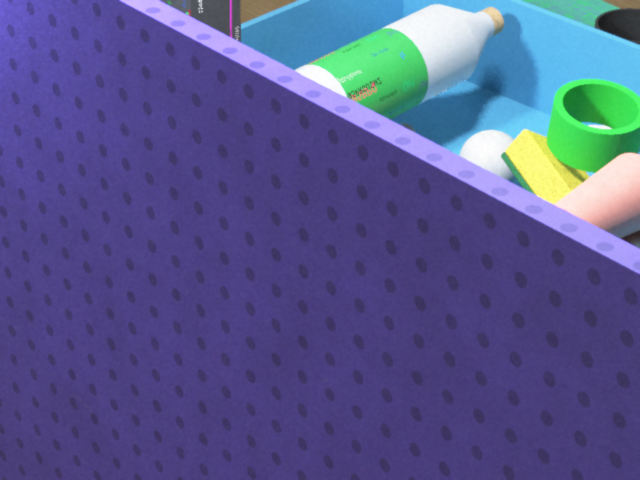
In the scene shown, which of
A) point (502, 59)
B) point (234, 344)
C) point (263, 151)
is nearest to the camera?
point (263, 151)

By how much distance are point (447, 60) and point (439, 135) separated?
0.418 ft

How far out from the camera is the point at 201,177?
151.0 cm

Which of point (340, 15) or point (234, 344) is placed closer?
point (234, 344)

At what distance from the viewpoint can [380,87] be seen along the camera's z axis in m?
2.272

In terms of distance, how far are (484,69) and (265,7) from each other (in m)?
2.472

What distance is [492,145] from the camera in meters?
2.289

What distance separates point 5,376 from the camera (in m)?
1.828

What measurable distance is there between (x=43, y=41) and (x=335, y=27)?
930 mm

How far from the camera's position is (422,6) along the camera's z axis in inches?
100.92

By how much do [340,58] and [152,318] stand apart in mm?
707

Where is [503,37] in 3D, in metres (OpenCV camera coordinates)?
(0.202, -0.223, 2.492)

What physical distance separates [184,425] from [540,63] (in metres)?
0.955

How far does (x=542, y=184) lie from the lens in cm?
221.6

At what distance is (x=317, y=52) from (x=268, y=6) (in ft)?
8.161

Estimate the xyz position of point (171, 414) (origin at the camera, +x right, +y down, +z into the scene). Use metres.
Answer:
(-0.108, 0.127, 1.644)

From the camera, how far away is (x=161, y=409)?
1.653 m

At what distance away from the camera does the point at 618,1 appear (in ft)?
16.430

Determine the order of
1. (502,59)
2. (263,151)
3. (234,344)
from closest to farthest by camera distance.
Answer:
1. (263,151)
2. (234,344)
3. (502,59)

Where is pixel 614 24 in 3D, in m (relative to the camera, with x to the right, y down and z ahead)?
(0.333, -0.244, 2.559)

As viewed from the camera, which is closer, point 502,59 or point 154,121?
point 154,121

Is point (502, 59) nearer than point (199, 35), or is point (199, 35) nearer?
point (199, 35)

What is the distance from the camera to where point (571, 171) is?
223.9cm
